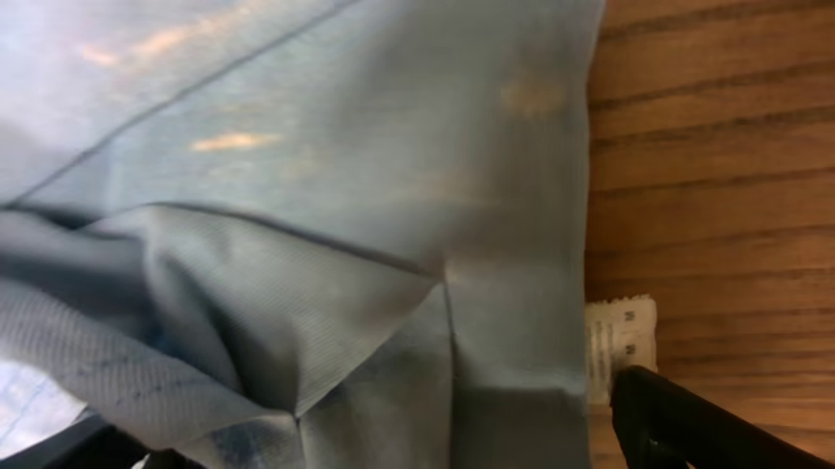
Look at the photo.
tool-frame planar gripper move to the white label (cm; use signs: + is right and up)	(+5, +1)
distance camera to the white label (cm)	10
